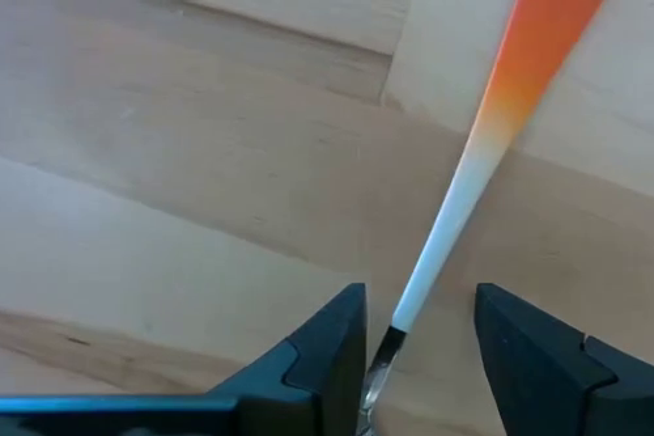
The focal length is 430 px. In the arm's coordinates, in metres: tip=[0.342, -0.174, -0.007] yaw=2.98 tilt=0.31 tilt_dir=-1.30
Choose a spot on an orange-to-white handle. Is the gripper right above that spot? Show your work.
Orange-to-white handle: at (547, 21)
Going straight down, the gripper lands at: (430, 304)
Gap right in the picture ≈ 0.027 m
Gap up in the picture ≈ 0.070 m
Picture right, in the arm's axes = (cos(yaw), sin(yaw)) = (cos(2.98), sin(2.98)) = (-0.987, 0.161)
Picture up, in the arm's axes = (-sin(yaw), cos(yaw)) = (-0.161, -0.987)
Move = gap right × picture right + gap up × picture up = 0.027 × (-0.987, 0.161) + 0.070 × (-0.161, -0.987) = (-0.038, -0.065) m
Target = tip + move = (0.342, -0.174) + (-0.038, -0.065) = (0.304, -0.239) m
Distance to move = √((-0.038)² + (-0.065)²) = 0.075 m
Lined up (within 0.02 m)? 0.075 ≥ 0.02, so no
